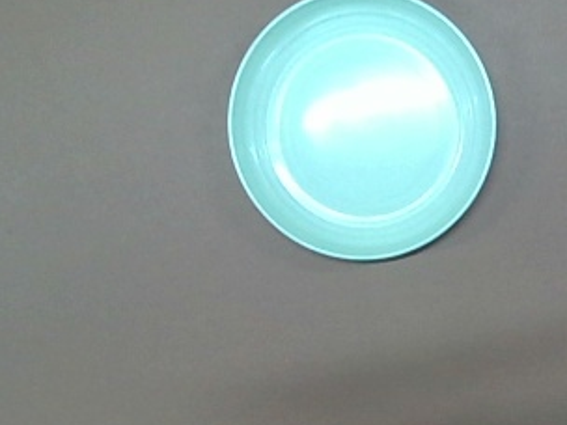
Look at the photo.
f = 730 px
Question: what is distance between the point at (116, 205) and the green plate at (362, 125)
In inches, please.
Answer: They're about 8.0 inches apart.

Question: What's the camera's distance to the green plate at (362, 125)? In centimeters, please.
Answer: Close to 55.4 centimeters.

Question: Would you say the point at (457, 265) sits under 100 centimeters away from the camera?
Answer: Yes

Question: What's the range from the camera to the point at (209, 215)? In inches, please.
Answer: Roughly 23.1 inches.

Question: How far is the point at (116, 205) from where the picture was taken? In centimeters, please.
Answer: Close to 60.0 centimeters.

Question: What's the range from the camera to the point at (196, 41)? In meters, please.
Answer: Roughly 0.585 meters from the viewpoint.

